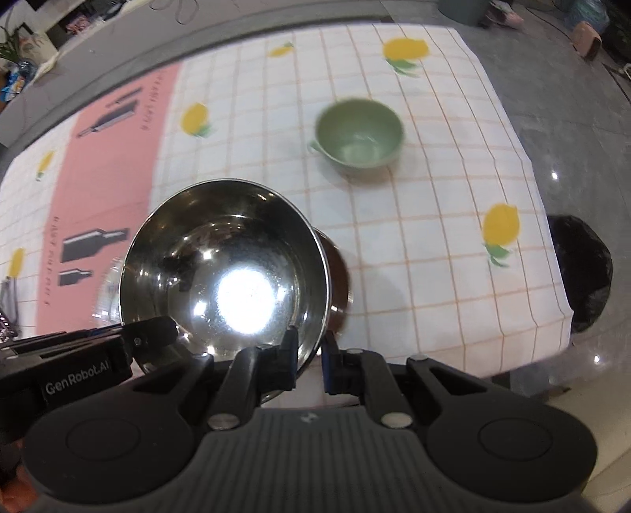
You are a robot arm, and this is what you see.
[INFO] depth difference (the point at 503,260 farther than the point at 492,459) (centimetres): 25.2
[INFO] deeper object, the point at 402,19 vs the point at 351,160: point at 402,19
[INFO] closest to lens, the point at 503,80 or the point at 451,278: point at 451,278
[INFO] the point at 492,459–the point at 503,260 distance (centimetres): 31.8
[INFO] d(the point at 356,255, the point at 503,80) (centimetres): 113.5
